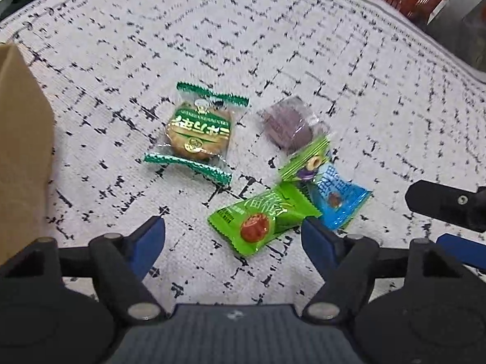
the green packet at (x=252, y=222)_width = 0.032 m.
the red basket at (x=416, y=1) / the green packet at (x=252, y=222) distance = 0.492 m.
